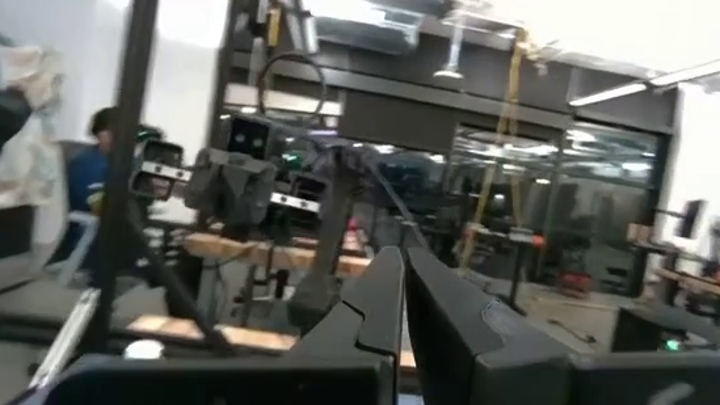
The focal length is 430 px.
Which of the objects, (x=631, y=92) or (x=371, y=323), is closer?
(x=371, y=323)

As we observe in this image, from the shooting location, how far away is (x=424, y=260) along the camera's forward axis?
0.10 m

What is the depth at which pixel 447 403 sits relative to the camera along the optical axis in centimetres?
7.2

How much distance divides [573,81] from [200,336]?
133.1cm

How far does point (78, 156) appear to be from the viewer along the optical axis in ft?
3.68

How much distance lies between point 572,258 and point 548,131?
1.480 ft

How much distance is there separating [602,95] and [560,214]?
0.41 meters

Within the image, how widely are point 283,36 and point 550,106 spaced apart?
878 mm

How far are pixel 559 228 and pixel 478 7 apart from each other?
785 mm

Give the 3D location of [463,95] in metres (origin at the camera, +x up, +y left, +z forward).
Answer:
(0.346, -0.333, 1.361)

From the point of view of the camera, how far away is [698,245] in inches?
47.08

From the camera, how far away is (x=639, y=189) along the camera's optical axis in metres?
1.44

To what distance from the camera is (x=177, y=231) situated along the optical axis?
93.9cm

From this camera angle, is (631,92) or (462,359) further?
(631,92)

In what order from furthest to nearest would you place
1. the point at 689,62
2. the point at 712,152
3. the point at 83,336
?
the point at 712,152 > the point at 689,62 > the point at 83,336

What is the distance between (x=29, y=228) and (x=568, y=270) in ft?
5.84

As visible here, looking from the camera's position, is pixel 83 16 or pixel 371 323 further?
pixel 83 16

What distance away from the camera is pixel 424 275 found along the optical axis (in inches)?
3.41

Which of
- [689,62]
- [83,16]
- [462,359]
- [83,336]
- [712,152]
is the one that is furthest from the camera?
[83,16]

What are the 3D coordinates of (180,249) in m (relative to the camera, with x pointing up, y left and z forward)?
(-0.104, 0.394, 0.932)

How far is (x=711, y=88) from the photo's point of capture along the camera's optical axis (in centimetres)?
130.6

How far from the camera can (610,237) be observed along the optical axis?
1.46 m

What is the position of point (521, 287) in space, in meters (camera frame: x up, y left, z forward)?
(-0.292, -0.552, 1.443)
